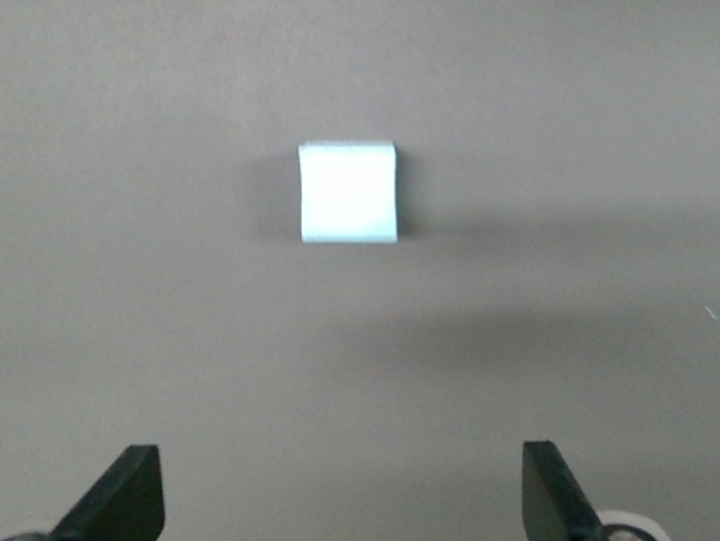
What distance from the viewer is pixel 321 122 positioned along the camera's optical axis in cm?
43.9

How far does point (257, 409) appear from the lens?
0.493 metres

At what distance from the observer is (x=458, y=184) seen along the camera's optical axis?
1.461 feet

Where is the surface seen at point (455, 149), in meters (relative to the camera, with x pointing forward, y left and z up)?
(0.440, -0.069, 0.087)

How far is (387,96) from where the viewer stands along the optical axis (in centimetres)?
43.3

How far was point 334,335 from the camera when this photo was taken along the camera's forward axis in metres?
0.476

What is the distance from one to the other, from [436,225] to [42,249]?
295 millimetres

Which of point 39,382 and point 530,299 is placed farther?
point 39,382

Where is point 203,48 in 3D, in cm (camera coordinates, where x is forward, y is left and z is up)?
(43.0, 10.9, 15.5)

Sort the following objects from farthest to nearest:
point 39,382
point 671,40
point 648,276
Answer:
point 39,382 > point 648,276 > point 671,40

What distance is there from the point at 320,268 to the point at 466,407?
159 millimetres

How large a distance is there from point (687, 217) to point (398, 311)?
0.225 metres

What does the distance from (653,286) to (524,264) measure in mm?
100

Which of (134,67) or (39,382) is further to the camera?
(39,382)

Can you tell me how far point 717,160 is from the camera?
1.421ft

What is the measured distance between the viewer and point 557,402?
1.582 ft

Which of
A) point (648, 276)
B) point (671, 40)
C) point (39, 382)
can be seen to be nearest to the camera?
point (671, 40)

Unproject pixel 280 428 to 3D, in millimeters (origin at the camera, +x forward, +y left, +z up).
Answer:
(496, 63, -125)

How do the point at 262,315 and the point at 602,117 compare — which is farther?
the point at 262,315

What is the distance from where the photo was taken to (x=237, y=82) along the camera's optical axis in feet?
1.425

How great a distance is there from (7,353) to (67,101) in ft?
0.663

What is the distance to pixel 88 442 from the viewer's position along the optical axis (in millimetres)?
506

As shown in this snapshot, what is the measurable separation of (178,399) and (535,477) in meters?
0.404
